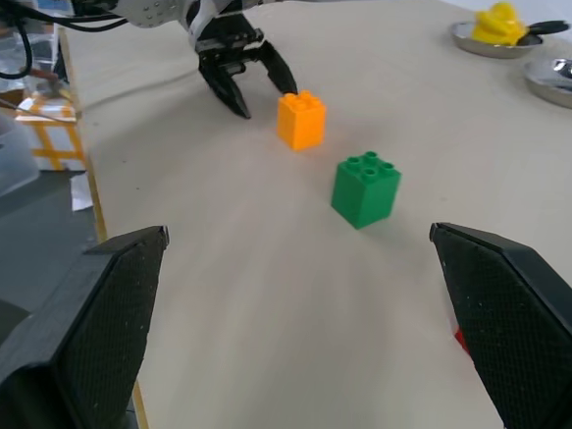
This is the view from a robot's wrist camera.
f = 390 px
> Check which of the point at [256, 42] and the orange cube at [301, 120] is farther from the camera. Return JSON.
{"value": "point at [256, 42]"}
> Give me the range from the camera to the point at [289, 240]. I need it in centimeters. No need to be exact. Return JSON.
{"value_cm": 26}
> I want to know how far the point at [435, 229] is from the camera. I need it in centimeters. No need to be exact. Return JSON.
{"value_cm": 10}
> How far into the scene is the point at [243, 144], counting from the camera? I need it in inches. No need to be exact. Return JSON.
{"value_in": 14}
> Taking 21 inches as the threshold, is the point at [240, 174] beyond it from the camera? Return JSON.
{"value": false}
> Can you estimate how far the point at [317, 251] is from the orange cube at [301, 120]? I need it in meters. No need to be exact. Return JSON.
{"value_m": 0.13}
